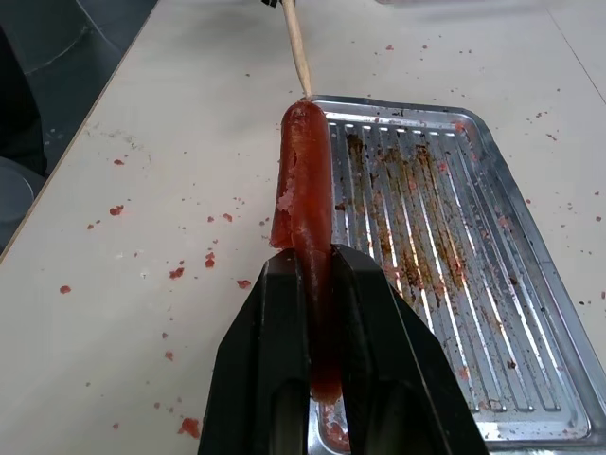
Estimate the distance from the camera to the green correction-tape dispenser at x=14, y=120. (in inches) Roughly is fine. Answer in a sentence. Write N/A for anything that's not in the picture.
N/A
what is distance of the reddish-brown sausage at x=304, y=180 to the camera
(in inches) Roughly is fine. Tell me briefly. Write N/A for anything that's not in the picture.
Estimated at 4 in.
